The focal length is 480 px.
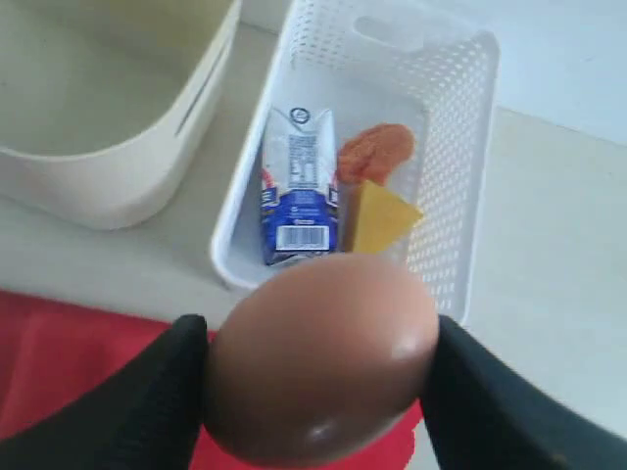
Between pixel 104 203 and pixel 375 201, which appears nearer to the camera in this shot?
pixel 104 203

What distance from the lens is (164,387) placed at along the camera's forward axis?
0.088 metres

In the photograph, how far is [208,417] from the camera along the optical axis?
4.09 inches

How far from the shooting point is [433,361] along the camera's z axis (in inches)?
4.13

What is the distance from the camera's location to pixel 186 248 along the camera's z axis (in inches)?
13.20

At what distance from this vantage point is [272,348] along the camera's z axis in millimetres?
93

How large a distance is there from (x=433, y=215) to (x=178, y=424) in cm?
27.1

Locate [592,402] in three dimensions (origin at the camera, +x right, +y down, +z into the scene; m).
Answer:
(0.209, 0.140, 0.364)

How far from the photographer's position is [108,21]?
365 mm

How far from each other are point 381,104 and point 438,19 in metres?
0.085

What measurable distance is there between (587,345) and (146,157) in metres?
0.351

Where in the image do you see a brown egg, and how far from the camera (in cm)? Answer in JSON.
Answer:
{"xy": [322, 357], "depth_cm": 9.1}

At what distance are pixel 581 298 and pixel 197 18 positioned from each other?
14.34 inches

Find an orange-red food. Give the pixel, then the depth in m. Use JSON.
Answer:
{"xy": [374, 151], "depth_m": 0.356}

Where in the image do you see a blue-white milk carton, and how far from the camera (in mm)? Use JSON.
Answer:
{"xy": [299, 187], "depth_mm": 309}

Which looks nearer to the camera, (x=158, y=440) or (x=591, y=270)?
(x=158, y=440)

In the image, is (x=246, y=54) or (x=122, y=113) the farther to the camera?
(x=246, y=54)

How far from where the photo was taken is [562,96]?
40.0 centimetres

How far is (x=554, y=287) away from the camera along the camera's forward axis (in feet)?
1.271

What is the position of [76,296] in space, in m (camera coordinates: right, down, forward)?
(-0.150, 0.052, 0.311)
